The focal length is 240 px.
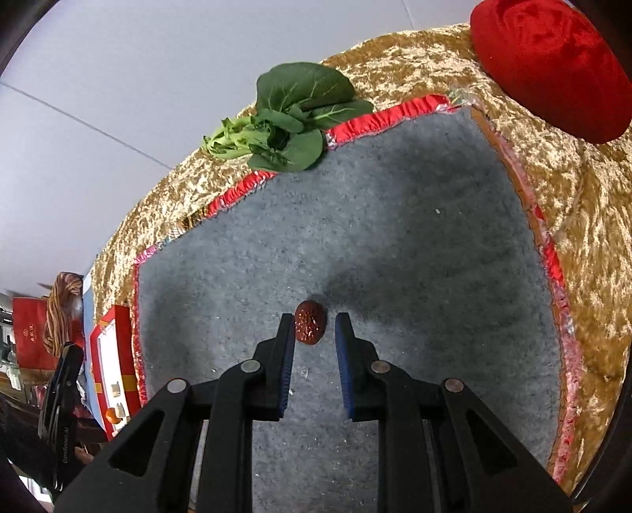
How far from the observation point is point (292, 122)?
14.6cm

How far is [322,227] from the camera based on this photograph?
6.24 inches

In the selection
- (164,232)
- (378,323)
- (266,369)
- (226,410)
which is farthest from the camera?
(164,232)

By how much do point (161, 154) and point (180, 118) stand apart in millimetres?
71

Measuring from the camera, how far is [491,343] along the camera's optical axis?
0.10 meters

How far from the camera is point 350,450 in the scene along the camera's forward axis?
119 millimetres

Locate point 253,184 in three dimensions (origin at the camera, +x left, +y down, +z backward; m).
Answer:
(0.049, -0.063, -0.191)

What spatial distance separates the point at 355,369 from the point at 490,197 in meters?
0.12

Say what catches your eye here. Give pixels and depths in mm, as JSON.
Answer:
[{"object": "red date", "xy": [310, 322], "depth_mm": 145}, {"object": "grey mat", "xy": [395, 257], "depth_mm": 135}]

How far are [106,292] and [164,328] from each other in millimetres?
297

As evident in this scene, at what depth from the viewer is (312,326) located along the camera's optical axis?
14.5 centimetres

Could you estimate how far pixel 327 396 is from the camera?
13.9 cm

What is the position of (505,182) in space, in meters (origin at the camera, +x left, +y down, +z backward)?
(-0.108, -0.044, -0.101)

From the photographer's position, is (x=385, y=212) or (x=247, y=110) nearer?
(x=385, y=212)

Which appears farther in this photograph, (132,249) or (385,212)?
(132,249)

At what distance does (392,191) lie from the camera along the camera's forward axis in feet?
0.45

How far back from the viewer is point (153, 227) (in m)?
0.28

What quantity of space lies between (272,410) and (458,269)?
113mm
